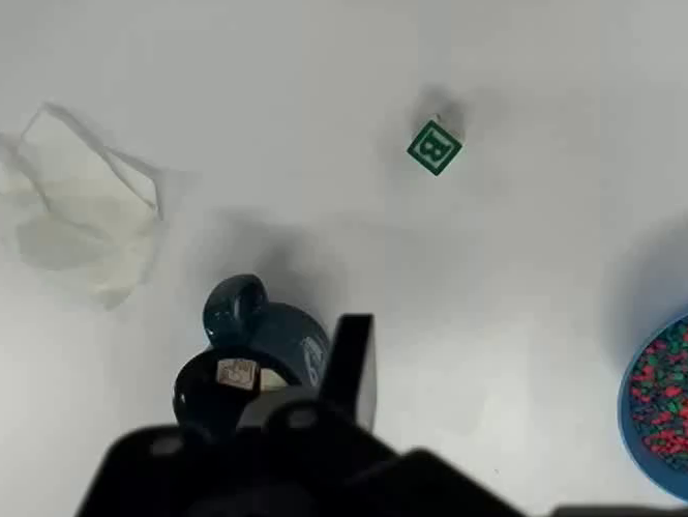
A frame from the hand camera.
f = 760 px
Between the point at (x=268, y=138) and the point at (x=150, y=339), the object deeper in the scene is the point at (x=150, y=339).
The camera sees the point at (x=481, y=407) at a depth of 63.7 centimetres.
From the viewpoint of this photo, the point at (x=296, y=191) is 60.3 centimetres away.
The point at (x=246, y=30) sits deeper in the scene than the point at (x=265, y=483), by 45.2 centimetres.
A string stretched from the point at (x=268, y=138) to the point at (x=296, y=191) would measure 4.6 centimetres.
